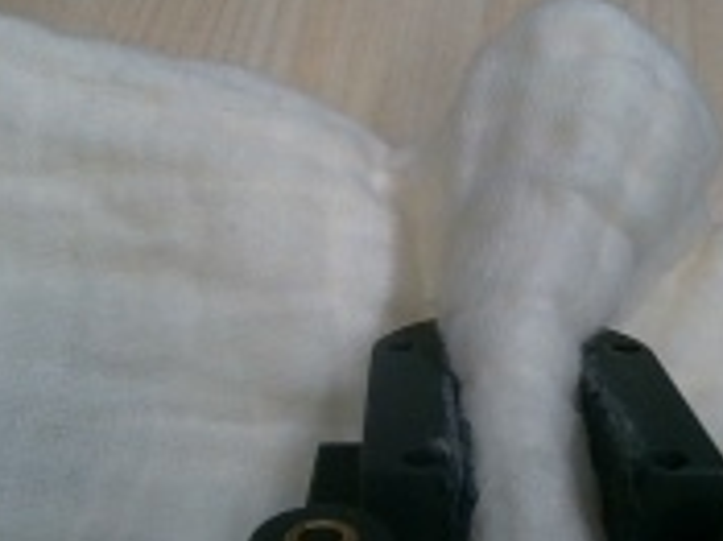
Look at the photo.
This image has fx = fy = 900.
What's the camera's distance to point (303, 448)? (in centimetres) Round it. Approximately 9 cm
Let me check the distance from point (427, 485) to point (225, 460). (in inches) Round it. Approximately 1 in
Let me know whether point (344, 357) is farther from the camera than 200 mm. No
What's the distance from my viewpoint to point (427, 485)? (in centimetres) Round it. Approximately 8 cm
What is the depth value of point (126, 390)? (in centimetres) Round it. Approximately 10 cm
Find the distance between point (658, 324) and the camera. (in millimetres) Approximately 106 mm
